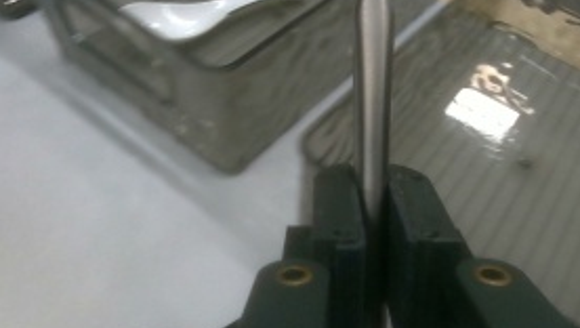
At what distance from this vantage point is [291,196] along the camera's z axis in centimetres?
24.5

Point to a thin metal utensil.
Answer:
(370, 45)

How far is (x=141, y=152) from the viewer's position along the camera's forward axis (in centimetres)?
25.8

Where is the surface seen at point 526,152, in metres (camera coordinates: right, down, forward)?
(0.146, -0.007, 0.271)

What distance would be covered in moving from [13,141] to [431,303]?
25.6 centimetres

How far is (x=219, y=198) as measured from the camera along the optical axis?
0.795ft

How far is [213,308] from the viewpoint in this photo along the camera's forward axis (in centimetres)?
20.7

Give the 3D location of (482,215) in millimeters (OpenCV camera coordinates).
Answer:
(106, 28, 242)

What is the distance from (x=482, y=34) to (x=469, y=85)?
0.058m

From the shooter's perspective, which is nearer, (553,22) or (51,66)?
(51,66)

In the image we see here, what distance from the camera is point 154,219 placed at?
23.3 centimetres

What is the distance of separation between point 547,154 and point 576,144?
2.5 cm

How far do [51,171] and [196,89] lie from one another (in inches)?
3.94

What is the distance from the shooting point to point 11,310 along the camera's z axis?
0.205m

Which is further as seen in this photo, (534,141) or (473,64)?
(473,64)

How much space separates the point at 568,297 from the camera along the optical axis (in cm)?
21.5

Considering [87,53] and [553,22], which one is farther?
[553,22]

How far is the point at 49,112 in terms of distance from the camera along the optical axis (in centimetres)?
27.2
